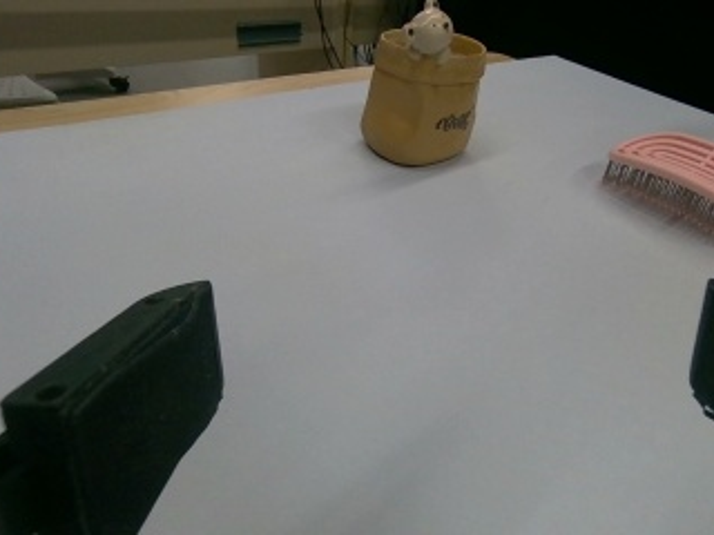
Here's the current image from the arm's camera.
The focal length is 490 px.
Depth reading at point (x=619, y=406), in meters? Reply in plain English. 0.192 meters from the camera.
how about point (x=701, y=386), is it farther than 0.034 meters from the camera yes
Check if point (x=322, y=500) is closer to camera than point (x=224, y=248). yes
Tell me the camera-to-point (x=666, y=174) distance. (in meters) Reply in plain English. Roughly 0.306 meters.
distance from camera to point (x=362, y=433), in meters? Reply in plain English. Somewhere near 0.178 meters.
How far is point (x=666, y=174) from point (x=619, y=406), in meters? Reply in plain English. I'd say 0.194 meters.
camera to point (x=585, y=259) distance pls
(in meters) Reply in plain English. Roughly 0.273 meters.
